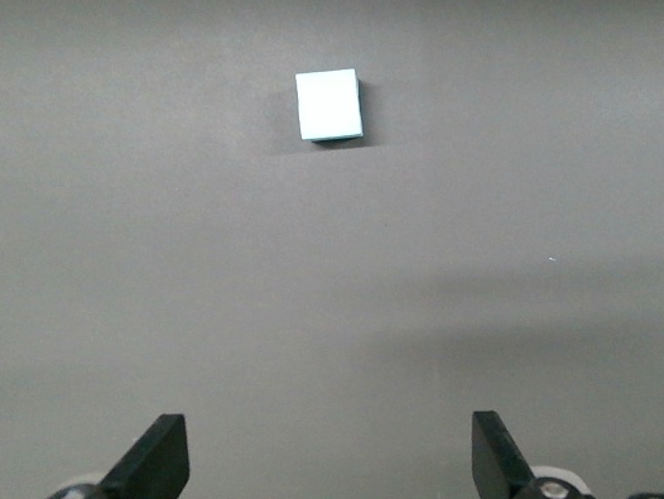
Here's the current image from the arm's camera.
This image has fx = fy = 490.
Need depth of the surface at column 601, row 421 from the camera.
roughly 22 inches

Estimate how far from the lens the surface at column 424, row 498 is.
roughly 24 inches

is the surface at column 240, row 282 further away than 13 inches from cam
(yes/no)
yes

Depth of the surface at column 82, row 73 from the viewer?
roughly 22 inches

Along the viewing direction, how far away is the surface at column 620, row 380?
roughly 22 inches

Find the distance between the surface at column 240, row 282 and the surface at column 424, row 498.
roughly 14 inches

